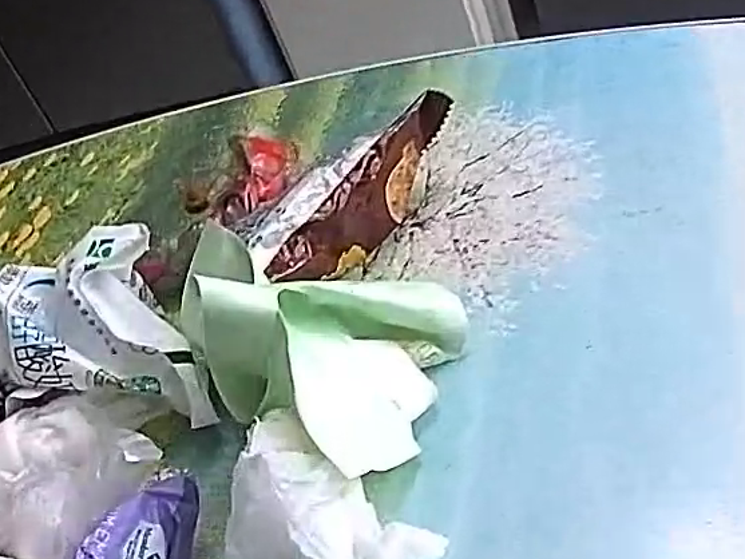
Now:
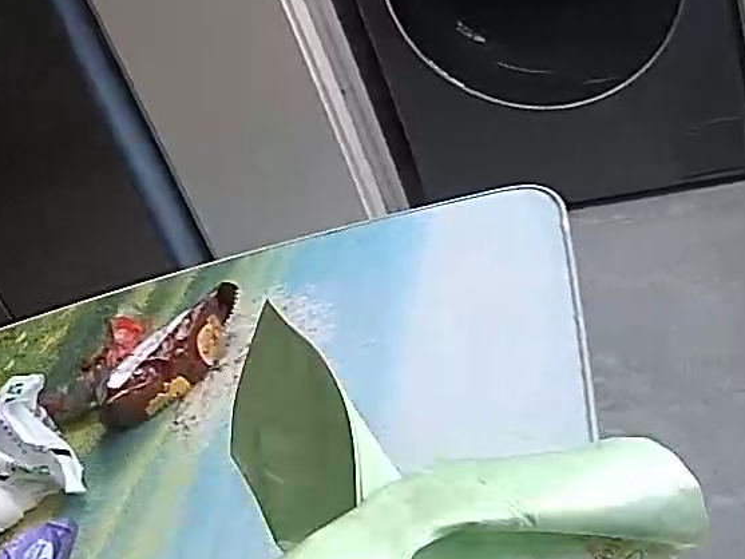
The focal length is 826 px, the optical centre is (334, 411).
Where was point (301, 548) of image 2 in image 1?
moved
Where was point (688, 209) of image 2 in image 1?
out of view
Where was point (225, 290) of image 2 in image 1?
[432, 104]
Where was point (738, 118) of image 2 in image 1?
out of view
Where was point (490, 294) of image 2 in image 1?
out of view
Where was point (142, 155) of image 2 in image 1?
out of view
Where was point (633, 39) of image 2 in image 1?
out of view
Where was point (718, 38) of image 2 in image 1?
out of view
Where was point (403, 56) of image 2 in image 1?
out of view
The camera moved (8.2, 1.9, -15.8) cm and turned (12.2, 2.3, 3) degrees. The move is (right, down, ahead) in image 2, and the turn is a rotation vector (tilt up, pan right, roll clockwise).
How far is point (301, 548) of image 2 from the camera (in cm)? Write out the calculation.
Same point in image 1: it moved, so can't triangulate
Depth ≈ 11.7 cm
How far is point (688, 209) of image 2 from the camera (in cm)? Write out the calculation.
Same point in image 1: out of view, so can't triangulate
Depth ≈ 125.7 cm
